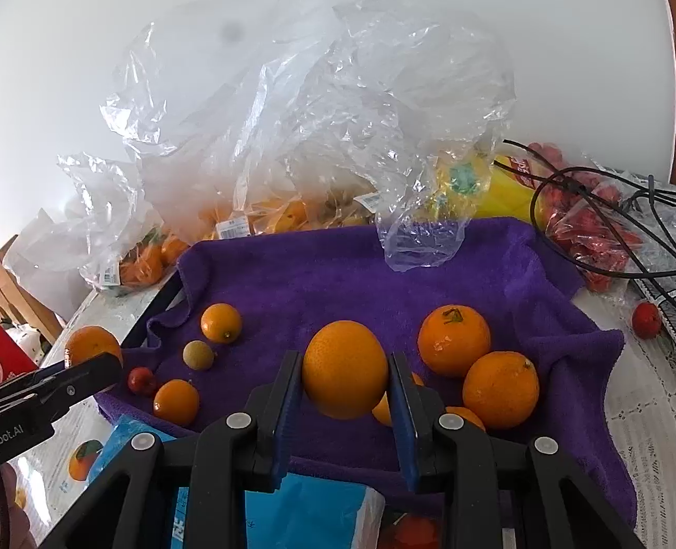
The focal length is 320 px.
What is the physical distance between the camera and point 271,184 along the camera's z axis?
298mm

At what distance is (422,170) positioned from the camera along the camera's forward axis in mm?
172

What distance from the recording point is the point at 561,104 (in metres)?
0.291

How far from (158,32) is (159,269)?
28.9 centimetres

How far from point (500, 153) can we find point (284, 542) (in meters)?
0.389

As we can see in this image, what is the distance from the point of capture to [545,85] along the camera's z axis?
283 mm

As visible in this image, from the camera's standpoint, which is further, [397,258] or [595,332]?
[397,258]

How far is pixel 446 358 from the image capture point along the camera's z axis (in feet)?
0.553

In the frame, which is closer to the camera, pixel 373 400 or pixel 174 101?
pixel 373 400

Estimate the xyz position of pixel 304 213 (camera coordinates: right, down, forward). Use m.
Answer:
(-0.034, -0.062, 0.321)

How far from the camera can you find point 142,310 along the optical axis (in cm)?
32.6

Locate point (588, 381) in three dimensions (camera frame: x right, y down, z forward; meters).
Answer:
(0.136, 0.058, 0.128)

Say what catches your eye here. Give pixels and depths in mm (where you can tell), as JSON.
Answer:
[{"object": "loose red fruit", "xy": [647, 317]}, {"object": "smooth orange", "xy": [345, 368], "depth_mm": 103}, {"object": "pale round fruit", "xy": [198, 355], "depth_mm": 226}, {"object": "small red fruit", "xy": [141, 379], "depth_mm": 215}, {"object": "towel", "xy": [339, 279], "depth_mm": 284}]

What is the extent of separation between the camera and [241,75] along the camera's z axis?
0.210 meters

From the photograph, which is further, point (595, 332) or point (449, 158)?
point (449, 158)

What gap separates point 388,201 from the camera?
203mm

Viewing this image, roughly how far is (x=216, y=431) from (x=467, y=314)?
5.88 inches

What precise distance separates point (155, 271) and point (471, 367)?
0.379 m
